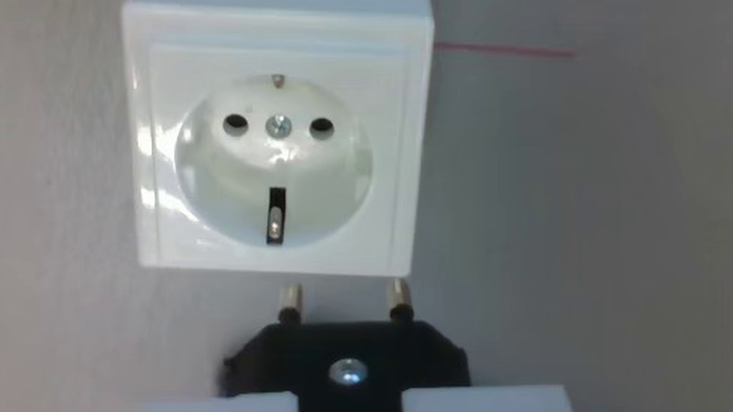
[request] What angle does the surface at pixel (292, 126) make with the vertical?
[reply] 81 degrees
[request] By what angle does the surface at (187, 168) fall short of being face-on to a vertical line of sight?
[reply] 62 degrees
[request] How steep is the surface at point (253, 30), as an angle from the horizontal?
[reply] 22 degrees
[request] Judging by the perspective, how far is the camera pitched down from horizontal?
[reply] 59 degrees
